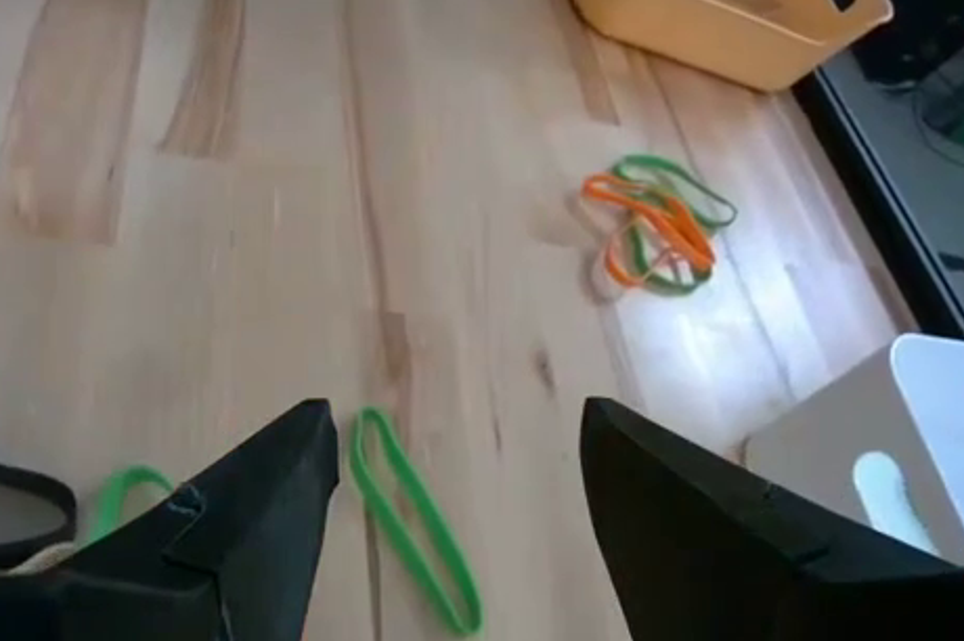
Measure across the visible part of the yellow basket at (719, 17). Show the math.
Real span: about 19.4 cm
Edges: (585, 17), (889, 17)
Apparent span = 889 - 585 = 304 px
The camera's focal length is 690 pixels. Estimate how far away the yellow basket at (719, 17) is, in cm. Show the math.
Distance from the camera = focal length * real span / apparent span = 690 * 19.4 / 304 = 44.0 cm
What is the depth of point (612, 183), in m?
0.365
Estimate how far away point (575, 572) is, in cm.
24.6
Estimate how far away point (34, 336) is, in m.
0.219
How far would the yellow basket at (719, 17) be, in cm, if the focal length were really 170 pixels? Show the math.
Distance from the camera = focal length * real span / apparent span = 170 * 19.4 / 304 = 10.8 cm
